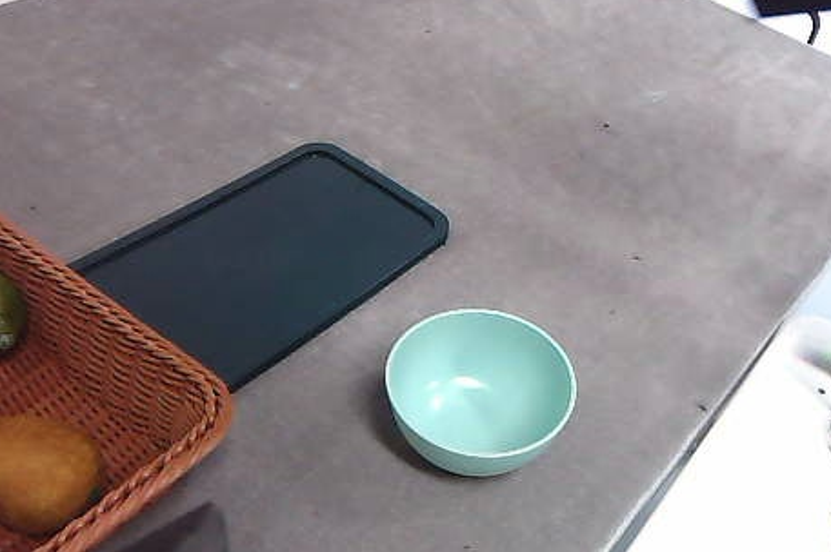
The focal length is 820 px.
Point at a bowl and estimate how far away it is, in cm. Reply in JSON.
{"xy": [480, 391], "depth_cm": 57.0}
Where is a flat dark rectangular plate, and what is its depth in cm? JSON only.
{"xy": [268, 258], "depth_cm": 63.2}
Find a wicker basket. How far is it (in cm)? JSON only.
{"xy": [120, 380], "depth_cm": 50.1}
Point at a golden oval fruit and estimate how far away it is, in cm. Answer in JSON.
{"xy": [33, 471], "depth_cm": 42.8}
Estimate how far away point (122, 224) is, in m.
0.635
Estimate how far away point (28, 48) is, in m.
0.772
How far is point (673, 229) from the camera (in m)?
0.746
